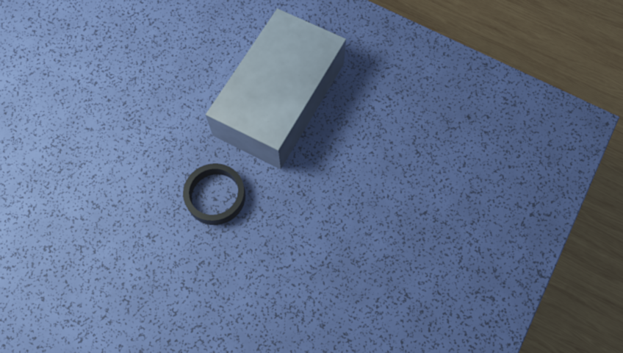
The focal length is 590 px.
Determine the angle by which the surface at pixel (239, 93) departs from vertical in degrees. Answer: 90
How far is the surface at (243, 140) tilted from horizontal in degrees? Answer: 90
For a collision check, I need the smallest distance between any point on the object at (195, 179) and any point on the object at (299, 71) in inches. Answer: 1.6
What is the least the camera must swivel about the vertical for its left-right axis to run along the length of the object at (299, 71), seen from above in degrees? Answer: 62
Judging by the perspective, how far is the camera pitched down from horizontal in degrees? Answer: 68
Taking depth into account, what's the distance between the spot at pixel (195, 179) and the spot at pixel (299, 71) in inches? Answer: 9.3
